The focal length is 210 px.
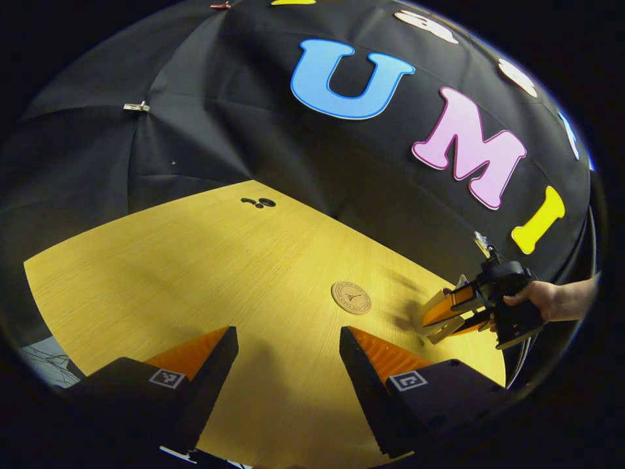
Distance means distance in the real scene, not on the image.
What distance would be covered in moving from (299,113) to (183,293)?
1.990ft

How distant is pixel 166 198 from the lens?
589 mm

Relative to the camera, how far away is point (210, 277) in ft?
0.92

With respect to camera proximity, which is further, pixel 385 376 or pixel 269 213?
pixel 269 213

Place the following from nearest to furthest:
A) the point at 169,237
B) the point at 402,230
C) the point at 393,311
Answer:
the point at 169,237 → the point at 393,311 → the point at 402,230

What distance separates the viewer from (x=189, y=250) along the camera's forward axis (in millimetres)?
306

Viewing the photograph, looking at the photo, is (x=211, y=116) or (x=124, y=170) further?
(x=211, y=116)

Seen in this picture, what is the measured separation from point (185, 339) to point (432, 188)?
68.6 centimetres

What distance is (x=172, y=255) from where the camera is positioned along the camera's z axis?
275 mm

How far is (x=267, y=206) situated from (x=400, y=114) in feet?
1.61

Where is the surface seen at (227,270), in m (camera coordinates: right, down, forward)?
(-0.136, 0.066, 0.310)

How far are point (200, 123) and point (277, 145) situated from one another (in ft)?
0.95

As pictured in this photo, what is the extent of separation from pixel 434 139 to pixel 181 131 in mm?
785

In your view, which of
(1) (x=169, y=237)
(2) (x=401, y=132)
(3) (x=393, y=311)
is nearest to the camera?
(1) (x=169, y=237)

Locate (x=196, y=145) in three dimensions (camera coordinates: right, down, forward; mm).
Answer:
(-383, -350, 571)

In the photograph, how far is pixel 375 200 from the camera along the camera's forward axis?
627mm

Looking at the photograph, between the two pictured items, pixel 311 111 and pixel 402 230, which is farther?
pixel 402 230

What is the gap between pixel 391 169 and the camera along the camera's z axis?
55.2cm

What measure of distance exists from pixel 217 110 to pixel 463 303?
2.892ft

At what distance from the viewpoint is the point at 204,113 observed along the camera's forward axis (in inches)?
20.76

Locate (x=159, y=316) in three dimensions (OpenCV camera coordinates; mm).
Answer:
(-182, 113, 182)

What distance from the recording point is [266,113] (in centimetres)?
55.4

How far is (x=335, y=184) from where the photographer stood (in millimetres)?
641
